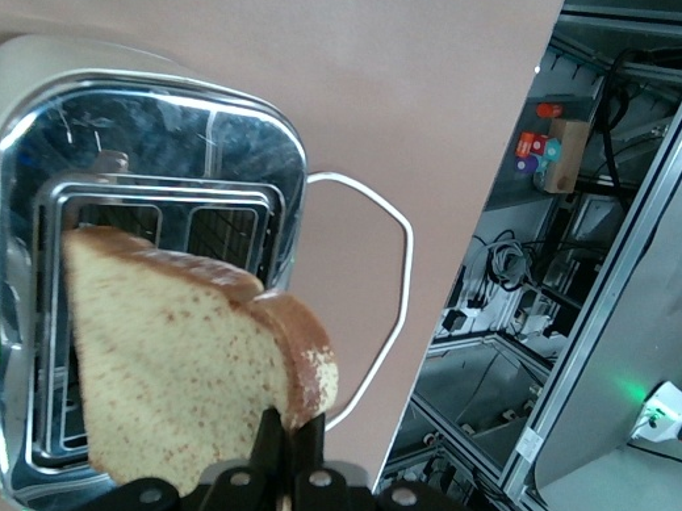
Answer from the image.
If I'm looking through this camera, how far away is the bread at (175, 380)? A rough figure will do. I'd say 0.18 meters.
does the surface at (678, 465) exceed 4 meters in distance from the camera no
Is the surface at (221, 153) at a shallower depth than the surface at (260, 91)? yes
